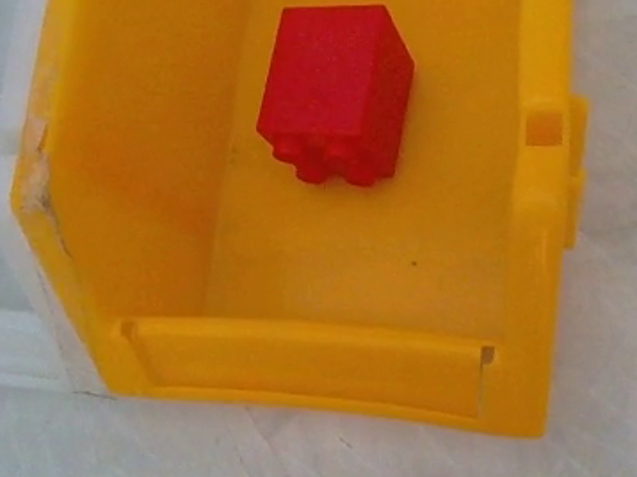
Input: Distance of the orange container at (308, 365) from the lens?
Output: Approx. 172mm.
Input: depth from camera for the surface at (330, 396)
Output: Approx. 174mm.
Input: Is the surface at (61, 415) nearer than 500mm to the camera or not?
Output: Yes.
